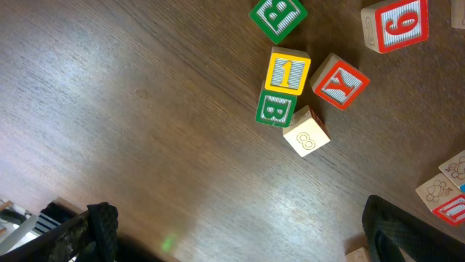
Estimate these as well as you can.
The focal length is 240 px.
[request] If someone said the camera shows the yellow cube seen at (289, 61) on the gripper's right, would you agree or disagree?
[reply] agree
[request] Scanning the photo from top to bottom, which of the yellow cube seen at (289, 61) or the green cube seen at (277, 102) would you reach last?
[reply] the green cube
[request] Would the horizontal pixel coordinate of the centre be smaller than that of the pale yellow-edged cube seen at (306, 135)?
[reply] yes
